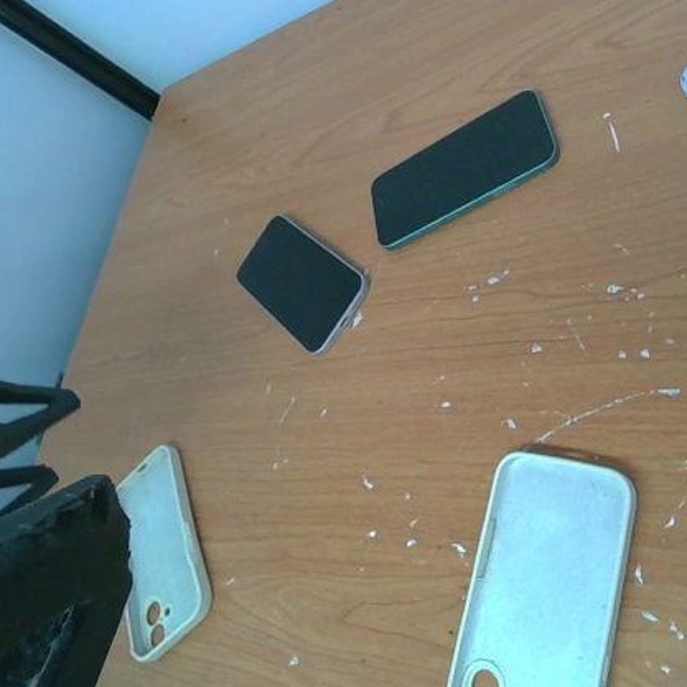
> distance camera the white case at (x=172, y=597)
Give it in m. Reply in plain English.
Along the camera's viewing axis, the white case at (x=172, y=597) is 0.472 m out.
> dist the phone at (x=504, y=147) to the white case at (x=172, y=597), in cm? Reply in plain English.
The 3D distance between the phone at (x=504, y=147) and the white case at (x=172, y=597) comes to 40.7 cm.
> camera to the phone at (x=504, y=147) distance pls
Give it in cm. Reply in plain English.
The estimated depth of the phone at (x=504, y=147) from the camera is 44.9 cm.
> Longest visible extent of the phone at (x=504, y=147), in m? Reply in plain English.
At its longest, the phone at (x=504, y=147) measures roughly 0.147 m.
